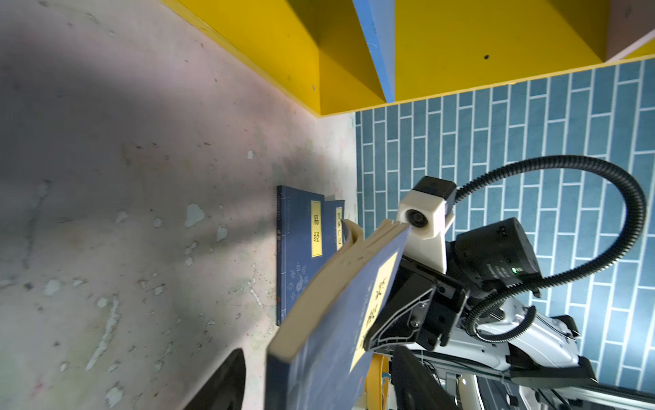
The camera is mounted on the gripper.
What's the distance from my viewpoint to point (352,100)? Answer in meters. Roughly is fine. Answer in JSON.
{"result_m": 0.41}

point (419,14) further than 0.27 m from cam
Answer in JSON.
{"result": true}

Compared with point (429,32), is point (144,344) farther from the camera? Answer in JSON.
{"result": false}

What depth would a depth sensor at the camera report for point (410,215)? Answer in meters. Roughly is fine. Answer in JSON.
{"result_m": 0.18}

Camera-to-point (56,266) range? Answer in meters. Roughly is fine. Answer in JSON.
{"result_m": 0.12}

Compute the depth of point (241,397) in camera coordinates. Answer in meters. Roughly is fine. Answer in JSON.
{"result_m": 0.09}

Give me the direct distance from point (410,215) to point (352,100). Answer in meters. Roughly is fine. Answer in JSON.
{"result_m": 0.30}

